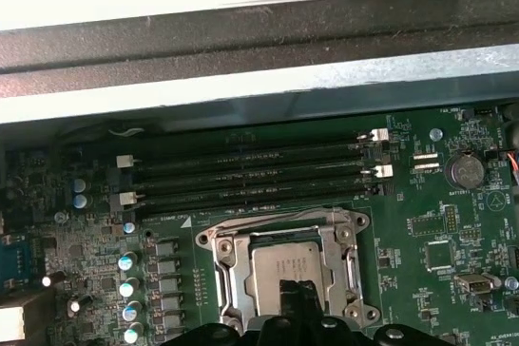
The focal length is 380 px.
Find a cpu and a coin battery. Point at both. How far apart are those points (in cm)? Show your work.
Cpu: pixel (284, 265), depth ≈ 21.4 cm
Coin battery: pixel (466, 169), depth ≈ 22.3 cm
Difference in the image plane ≈ 12.1 cm
Depth difference = 22.3 - 21.4 = 0.9 cm
Distance = √(difference in the image plane² + depth difference²) = √(12.1² + 0.9²) = 12.1 cm
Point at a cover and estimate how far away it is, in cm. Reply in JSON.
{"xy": [242, 280], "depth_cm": 21.4}
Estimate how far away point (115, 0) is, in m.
0.240
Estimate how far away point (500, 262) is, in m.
0.227
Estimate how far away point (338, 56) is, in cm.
7.8
